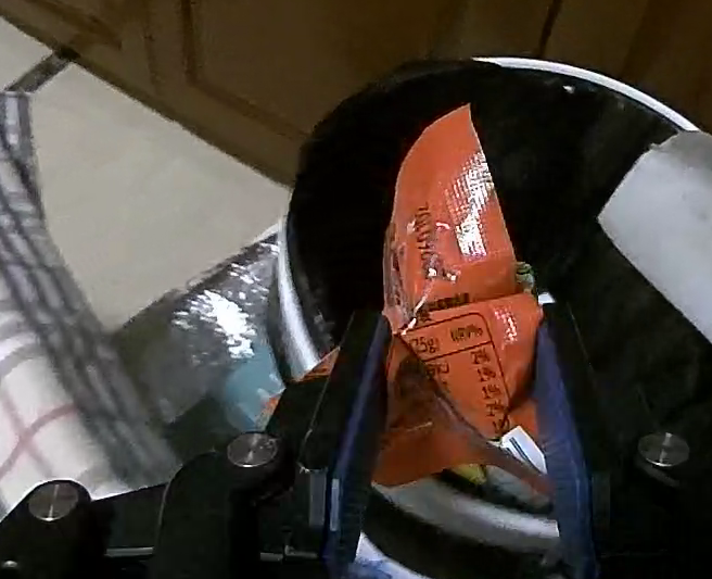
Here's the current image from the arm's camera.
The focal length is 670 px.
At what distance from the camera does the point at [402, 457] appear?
13.2 centimeters.
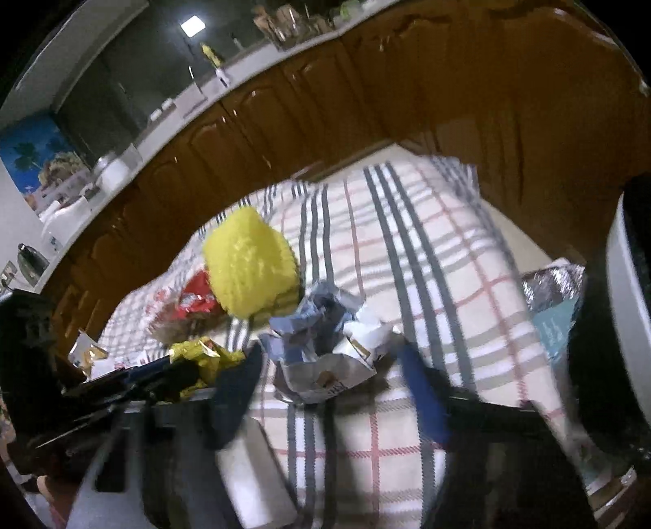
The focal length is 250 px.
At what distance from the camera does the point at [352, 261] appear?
19.4 centimeters.
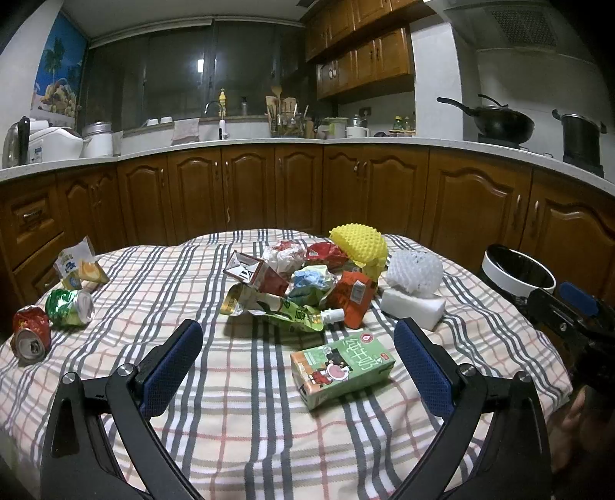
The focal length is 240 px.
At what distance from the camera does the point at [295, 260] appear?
37.6 centimeters.
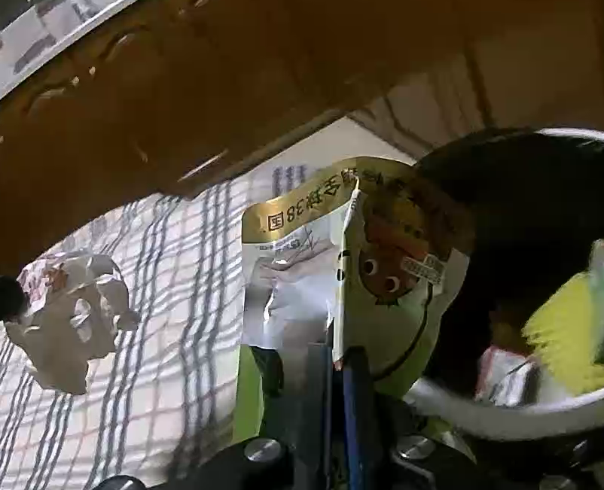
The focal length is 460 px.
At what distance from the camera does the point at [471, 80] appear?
70.5 centimeters.
